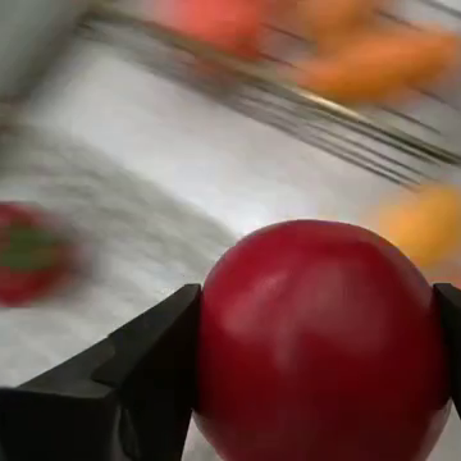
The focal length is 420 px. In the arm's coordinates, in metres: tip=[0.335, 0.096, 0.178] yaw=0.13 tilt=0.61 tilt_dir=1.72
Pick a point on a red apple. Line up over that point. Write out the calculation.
Red apple: at (318, 339)
Where the gripper would land: (319, 306)
Offset right in the image ≈ -0.003 m
Offset up in the image ≈ -0.009 m
Image right, in the arm's axes = (cos(yaw), sin(yaw)) = (cos(0.13), sin(0.13)) = (0.992, 0.130)
Image up, in the arm's axes = (-sin(yaw), cos(yaw)) = (-0.130, 0.992)
Move = offset right × image right + offset up × image up = -0.003 × (0.992, 0.130) + (-0.009) × (-0.130, 0.992) = (-0.002, -0.009) m
New position = tip + move = (0.335, 0.096) + (-0.002, -0.009) = (0.333, 0.087) m
Distance to move = √((-0.002)² + (-0.009)²) = 0.009 m
Already lined up (within 0.02 m)? 0.009 < 0.02, so yes
